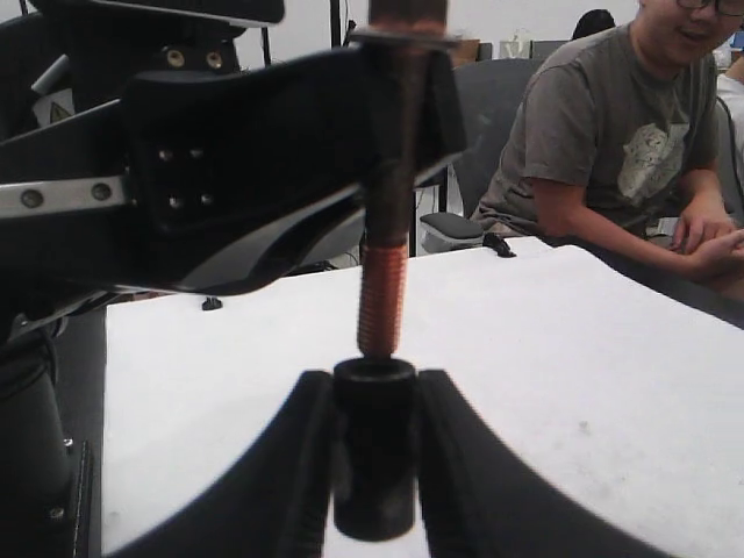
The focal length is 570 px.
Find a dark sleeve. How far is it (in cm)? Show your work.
Location: (703, 150)
Opposite edges: (700, 167), (713, 62)
Span in pixels = sqrt((713 - 700)**2 + (167 - 62)**2) = 106 px
Actual span ~ 18.1 cm
Distance = focal length * actual span / span in pixels = 570 * 18.1 / 106 = 97.3 cm
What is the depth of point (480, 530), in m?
0.065
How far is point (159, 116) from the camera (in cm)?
14.3
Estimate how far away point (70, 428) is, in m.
0.453
